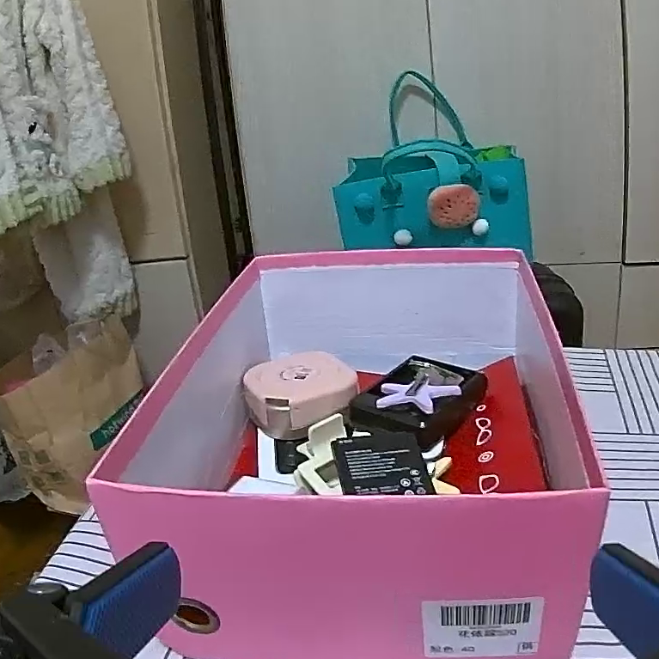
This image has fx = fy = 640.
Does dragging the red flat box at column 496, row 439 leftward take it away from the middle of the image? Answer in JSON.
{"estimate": "no"}
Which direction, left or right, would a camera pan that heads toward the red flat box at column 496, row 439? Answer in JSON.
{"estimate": "right"}
